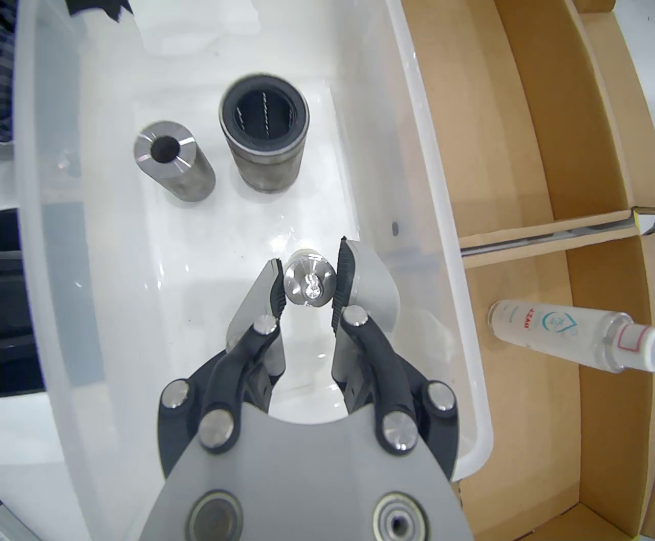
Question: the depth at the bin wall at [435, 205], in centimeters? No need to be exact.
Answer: ~12 cm

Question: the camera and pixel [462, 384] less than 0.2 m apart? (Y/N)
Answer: Y

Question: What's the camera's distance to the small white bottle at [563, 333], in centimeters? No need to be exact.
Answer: ~16 cm

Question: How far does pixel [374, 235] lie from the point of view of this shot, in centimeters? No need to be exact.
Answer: ~20 cm

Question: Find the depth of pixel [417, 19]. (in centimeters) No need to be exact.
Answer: ~23 cm

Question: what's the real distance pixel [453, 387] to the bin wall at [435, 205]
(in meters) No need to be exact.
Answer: ~0.10 m

